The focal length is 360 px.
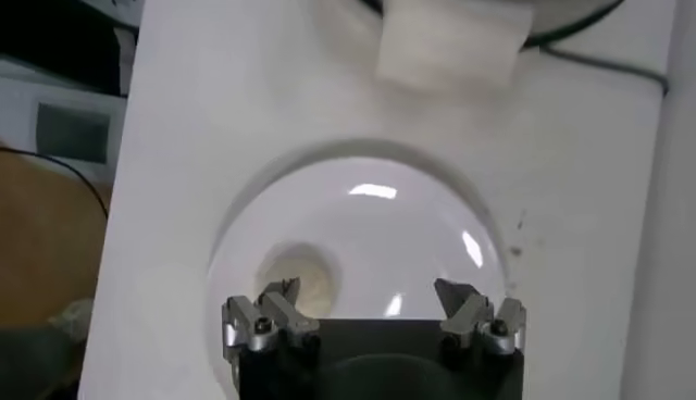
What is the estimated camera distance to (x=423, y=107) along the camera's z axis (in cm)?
39.8

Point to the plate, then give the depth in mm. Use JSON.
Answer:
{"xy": [413, 228], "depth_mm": 389}

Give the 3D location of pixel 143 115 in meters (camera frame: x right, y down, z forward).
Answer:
(-0.223, -0.092, 0.377)

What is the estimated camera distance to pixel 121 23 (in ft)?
2.69

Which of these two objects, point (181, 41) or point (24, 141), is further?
point (24, 141)

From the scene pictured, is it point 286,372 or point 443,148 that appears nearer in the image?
point 286,372

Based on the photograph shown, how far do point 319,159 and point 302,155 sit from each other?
18 mm

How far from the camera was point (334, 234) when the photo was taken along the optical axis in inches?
15.11

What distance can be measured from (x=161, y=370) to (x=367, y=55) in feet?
1.33

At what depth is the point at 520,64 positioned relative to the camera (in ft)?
1.34

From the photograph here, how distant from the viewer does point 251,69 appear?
0.39 meters

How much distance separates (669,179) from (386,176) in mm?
325

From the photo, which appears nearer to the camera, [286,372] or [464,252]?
[286,372]

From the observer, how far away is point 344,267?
386 millimetres

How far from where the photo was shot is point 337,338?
15.4 cm

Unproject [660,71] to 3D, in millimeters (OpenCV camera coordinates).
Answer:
(363, -153, 416)

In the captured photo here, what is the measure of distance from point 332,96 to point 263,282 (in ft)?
0.70

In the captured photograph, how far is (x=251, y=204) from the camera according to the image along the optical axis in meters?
0.36
